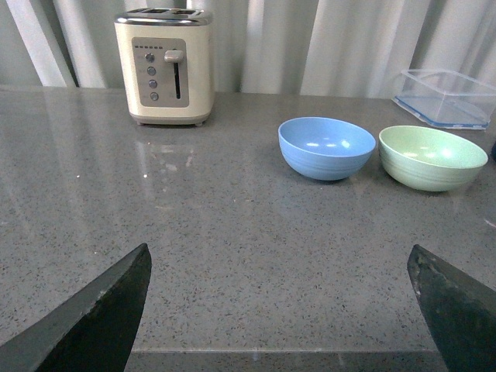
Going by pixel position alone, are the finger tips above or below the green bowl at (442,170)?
below
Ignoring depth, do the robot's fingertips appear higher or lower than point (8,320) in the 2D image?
higher
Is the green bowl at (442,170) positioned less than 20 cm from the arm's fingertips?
no
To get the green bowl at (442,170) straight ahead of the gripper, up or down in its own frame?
down
